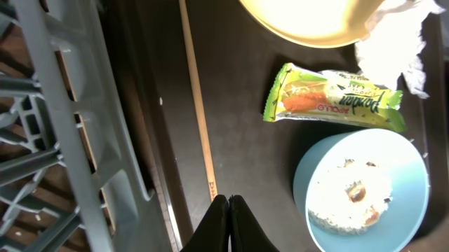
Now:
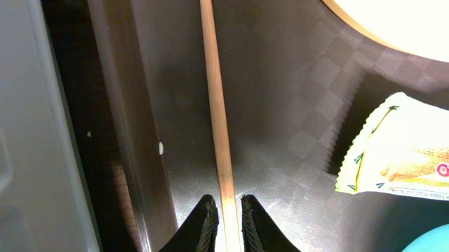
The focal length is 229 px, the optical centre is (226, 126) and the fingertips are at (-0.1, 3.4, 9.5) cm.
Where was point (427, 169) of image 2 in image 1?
[312, 107]
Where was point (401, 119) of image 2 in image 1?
[293, 77]
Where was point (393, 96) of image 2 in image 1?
[286, 64]
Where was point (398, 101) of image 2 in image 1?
[289, 67]
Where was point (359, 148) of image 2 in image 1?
[274, 95]
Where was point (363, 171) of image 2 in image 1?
[278, 109]
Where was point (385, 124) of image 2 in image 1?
[286, 81]
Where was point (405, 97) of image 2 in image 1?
[293, 65]
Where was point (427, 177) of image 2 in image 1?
[311, 110]
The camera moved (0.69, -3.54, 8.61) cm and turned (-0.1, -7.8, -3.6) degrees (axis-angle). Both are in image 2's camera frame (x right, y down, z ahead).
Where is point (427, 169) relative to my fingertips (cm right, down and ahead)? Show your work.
In image 1: (312, 107)
Lens distortion: small
Corrected for the turn = (312, 107) rotated by (0.1, 7.8, 3.6) degrees = (351, 112)
Disparity in x = 351 - 427 = -76 px
Pixels from centre = 351 - 226 = 125 px
Depth = (focal length * move right - pixels from centre * move ahead) / disparity = (229 * 0.69 - 125 * 8.61) / (-76) = (158.01 - 1076.25) / (-76) = -918.24 / (-76) = 12.1 cm
Right of the camera ~ 10.8 cm
Down from the camera ~ 2.3 cm
From the fingertips = (right, down, depth) - fingertips = (10.8, 2.3, 12.1) - (-0.1, 3.4, 9.5) = (10.9, -1.1, 2.6) cm
Between the fingers? no
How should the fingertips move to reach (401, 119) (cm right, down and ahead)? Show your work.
In image 1: (293, 77)
Lens distortion: small
Corrected for the turn = (293, 77) rotated by (0.1, 7.8, 3.6) degrees = (332, 80)
Disparity in x = 332 - 401 = -69 px
Pixels from centre = 332 - 226 = 106 px
Depth = (focal length * move right - pixels from centre * move ahead) / disparity = (229 * 0.69 - 106 * 8.61) / (-69) = (158.01 - 912.66) / (-69) = -754.65 / (-69) = 10.9 cm
Right of the camera ~ 8.5 cm
Down from the camera ~ -0.4 cm
From the fingertips = (right, down, depth) - fingertips = (8.5, -0.4, 10.9) - (-0.1, 3.4, 9.5) = (8.6, -3.8, 1.4) cm
Between the fingers? no
